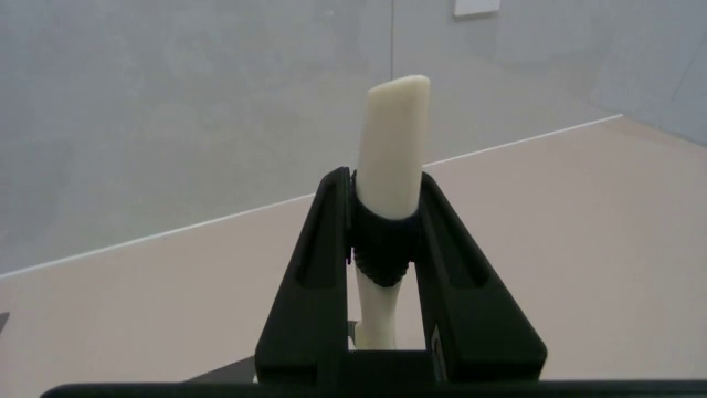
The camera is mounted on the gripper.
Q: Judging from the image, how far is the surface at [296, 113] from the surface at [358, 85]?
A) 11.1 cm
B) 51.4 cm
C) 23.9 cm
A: A) 11.1 cm
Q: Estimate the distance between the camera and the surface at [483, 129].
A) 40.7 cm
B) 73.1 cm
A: B) 73.1 cm
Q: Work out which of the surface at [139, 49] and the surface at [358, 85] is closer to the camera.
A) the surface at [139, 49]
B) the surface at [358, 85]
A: A) the surface at [139, 49]
